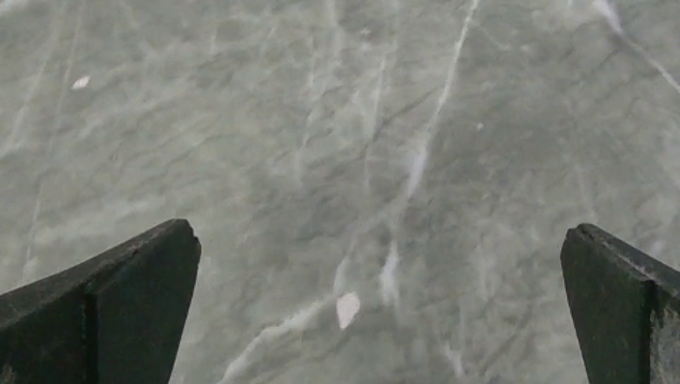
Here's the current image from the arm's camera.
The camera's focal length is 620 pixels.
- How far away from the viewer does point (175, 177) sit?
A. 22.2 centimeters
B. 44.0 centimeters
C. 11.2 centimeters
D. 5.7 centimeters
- A
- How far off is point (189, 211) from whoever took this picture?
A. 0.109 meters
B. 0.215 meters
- B
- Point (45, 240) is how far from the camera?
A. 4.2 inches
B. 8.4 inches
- B
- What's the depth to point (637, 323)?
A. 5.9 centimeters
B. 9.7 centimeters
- B
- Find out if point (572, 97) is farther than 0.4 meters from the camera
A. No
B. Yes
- A
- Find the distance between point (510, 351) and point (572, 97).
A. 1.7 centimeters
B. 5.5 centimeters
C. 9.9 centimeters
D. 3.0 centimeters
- C
